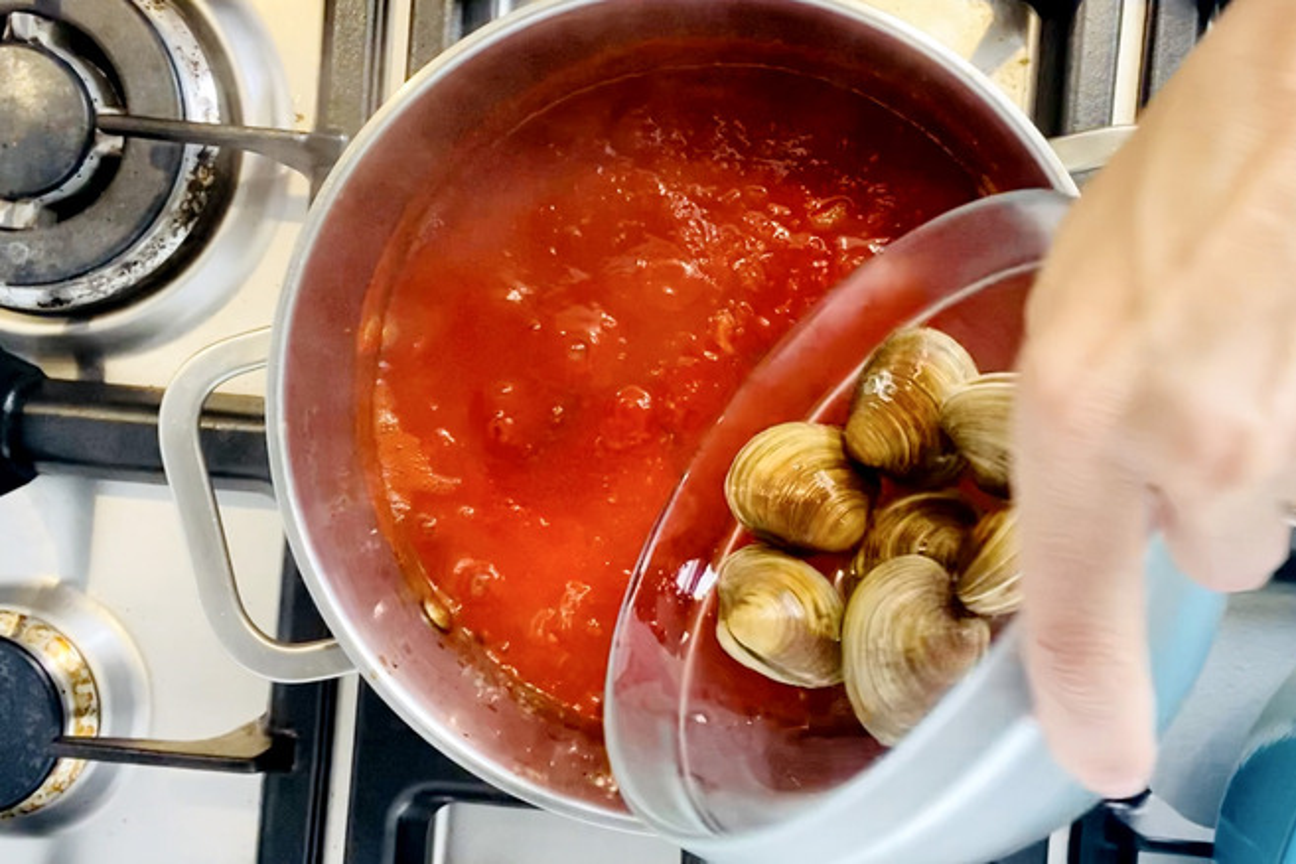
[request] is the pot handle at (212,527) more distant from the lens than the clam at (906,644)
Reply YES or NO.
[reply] YES
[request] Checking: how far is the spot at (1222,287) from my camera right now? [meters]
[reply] 0.313
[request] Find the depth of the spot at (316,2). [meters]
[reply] 0.536
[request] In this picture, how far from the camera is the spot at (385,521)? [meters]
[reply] 0.560
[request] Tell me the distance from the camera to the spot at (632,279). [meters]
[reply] 0.544
